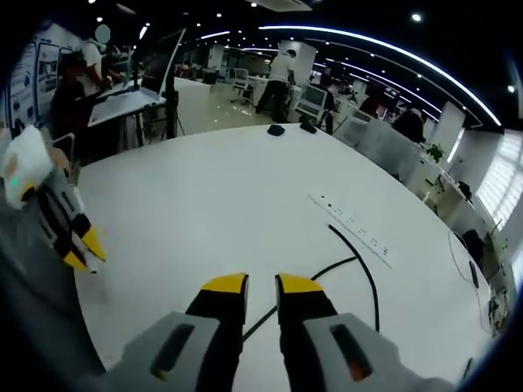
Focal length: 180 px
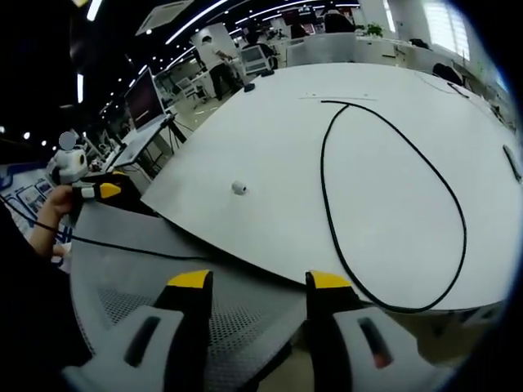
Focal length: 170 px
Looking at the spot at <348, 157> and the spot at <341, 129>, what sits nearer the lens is the spot at <348, 157>.
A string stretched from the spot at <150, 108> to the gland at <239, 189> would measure 0.60 m.
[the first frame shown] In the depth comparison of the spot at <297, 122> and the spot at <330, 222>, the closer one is the spot at <330, 222>.
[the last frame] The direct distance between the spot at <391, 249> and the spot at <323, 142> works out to 0.27 m.
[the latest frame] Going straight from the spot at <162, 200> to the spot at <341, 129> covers 0.56 m.
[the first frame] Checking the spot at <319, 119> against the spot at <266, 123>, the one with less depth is the spot at <319, 119>.
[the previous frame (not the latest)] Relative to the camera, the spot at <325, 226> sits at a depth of 0.39 m.
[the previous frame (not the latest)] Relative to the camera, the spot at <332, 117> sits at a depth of 2.81 m.
